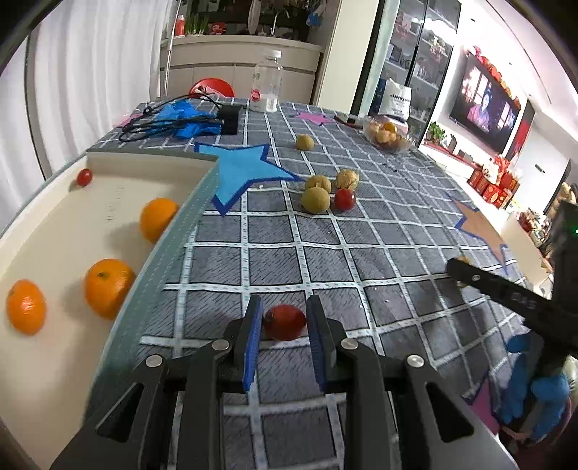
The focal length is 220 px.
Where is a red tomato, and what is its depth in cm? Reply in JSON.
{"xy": [284, 322], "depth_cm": 10.8}
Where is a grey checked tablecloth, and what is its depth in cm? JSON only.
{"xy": [325, 253], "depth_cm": 17.8}
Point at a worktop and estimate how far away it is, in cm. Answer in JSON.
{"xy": [289, 253], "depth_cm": 17.2}
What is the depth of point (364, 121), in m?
0.422
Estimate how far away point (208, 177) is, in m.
0.175
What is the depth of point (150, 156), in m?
0.194
